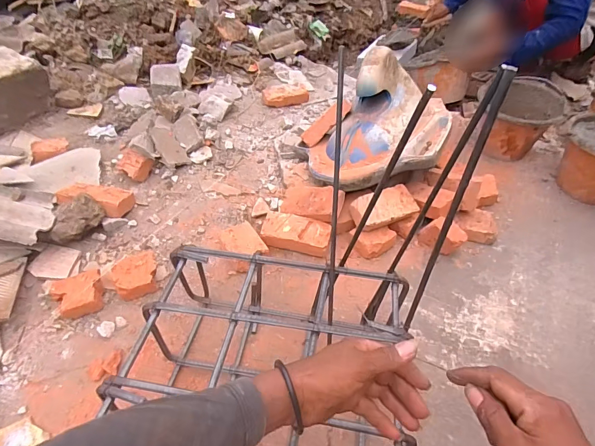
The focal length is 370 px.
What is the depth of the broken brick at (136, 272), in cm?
78.5
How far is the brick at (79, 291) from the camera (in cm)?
74.8
